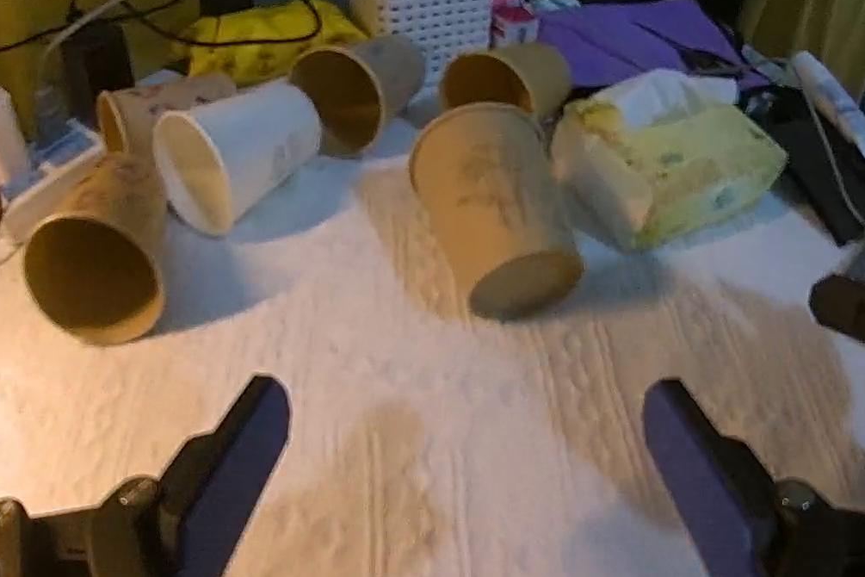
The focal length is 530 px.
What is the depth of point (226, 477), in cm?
8.3
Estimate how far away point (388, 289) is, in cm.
24.9
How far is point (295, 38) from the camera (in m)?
0.315
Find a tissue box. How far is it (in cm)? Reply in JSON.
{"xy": [659, 155], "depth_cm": 25.4}
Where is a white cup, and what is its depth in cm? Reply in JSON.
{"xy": [224, 155], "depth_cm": 22.9}
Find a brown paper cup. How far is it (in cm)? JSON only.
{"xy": [487, 190], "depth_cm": 21.7}
